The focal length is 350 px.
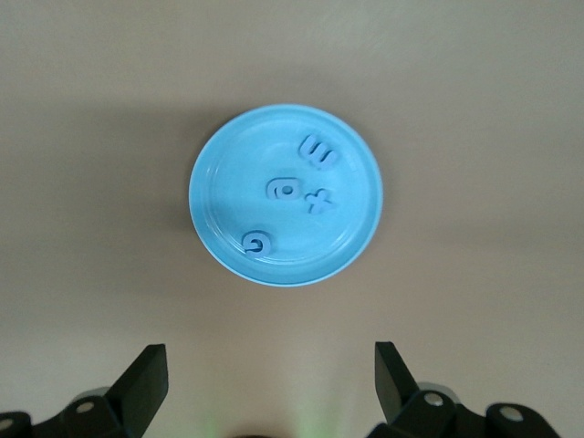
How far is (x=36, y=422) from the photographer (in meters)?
0.51

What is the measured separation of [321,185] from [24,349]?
0.44 metres

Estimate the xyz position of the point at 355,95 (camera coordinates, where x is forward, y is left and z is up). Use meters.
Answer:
(0.342, -0.059, 0.121)

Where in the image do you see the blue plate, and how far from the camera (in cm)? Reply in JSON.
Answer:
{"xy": [224, 186], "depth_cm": 36.8}

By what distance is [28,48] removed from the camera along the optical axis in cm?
32.0

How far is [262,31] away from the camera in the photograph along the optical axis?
0.32 m

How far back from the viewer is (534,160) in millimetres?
370

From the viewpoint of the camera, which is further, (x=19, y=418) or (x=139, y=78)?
(x=139, y=78)

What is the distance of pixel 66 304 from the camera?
16.83 inches

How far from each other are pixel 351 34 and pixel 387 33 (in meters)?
0.03

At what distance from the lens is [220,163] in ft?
1.17

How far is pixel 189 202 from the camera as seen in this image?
357mm

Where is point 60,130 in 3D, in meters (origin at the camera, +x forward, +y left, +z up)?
(0.348, 0.233, 0.089)

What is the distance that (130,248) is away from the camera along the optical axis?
0.40m

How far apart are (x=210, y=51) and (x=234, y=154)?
0.10 metres

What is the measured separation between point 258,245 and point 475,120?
260 mm

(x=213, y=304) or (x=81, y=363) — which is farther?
(x=81, y=363)

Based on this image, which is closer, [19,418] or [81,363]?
[19,418]
